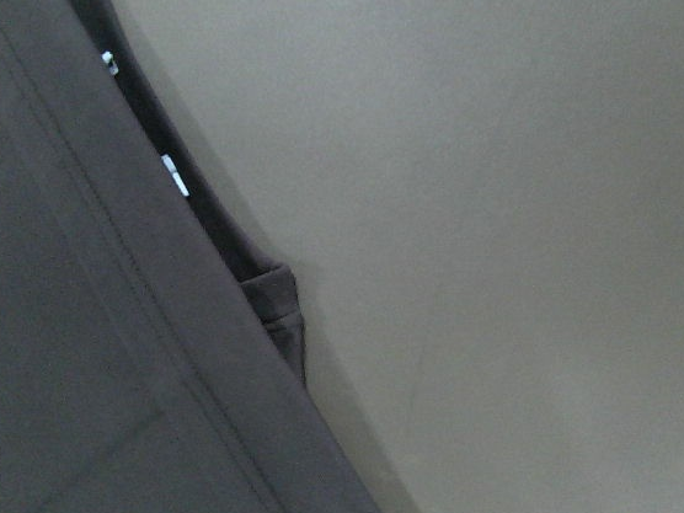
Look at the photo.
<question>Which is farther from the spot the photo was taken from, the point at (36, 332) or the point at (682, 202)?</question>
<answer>point at (36, 332)</answer>
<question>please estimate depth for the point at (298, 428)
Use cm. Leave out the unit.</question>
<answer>21.7</answer>
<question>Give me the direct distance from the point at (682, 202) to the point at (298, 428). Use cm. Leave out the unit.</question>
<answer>16.1</answer>
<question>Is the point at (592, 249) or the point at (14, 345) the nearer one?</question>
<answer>point at (592, 249)</answer>
